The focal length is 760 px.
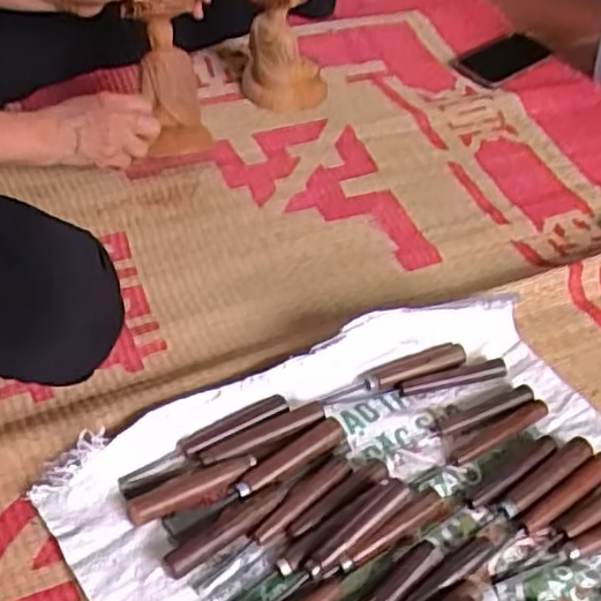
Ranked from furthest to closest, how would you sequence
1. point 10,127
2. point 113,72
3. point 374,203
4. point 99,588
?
point 113,72 > point 374,203 > point 10,127 > point 99,588

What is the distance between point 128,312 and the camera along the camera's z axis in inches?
30.34

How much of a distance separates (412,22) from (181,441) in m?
0.845

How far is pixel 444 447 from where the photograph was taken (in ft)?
2.268

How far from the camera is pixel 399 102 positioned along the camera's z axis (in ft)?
3.587

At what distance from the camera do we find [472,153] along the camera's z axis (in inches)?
40.83

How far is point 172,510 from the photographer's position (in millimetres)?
615

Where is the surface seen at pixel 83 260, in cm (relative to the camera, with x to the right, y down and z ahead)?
(-19.4, -3.6, 67.6)

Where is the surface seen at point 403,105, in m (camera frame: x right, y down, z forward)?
(0.142, -0.269, 1.094)

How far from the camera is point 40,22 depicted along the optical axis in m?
0.871

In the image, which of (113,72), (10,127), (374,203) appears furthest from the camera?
(113,72)

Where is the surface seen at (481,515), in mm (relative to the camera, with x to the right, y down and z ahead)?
(154, 183, 642)

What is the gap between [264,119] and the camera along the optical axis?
1.048 m

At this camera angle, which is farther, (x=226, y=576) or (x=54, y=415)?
(x=54, y=415)

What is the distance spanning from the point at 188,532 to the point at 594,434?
1.261 ft

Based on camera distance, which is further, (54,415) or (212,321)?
(212,321)

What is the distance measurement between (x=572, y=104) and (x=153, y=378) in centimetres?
75.0

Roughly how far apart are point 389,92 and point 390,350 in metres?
0.500

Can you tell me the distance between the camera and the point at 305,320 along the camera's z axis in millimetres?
787

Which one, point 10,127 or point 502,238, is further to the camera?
point 502,238

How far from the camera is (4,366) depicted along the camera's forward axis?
0.660 meters

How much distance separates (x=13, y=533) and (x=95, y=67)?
2.084 feet

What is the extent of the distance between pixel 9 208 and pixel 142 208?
20.6cm
